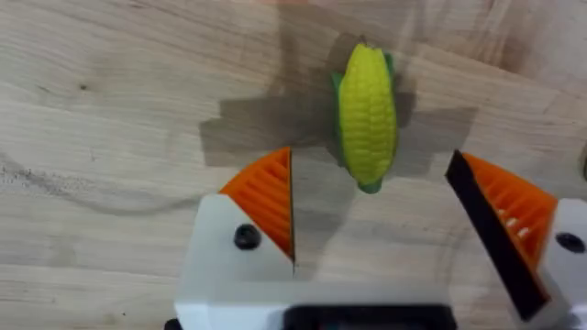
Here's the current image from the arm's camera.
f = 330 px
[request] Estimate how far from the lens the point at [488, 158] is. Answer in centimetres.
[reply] Around 26.2 cm.
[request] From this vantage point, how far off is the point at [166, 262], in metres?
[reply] It's about 0.261 m away.
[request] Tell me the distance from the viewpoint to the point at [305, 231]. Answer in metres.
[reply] About 0.267 m.
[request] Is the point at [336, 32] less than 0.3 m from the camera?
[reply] yes
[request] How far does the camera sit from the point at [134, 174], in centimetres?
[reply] Somewhere near 22.3 cm.
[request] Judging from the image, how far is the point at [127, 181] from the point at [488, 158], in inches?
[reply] roughly 10.5 in
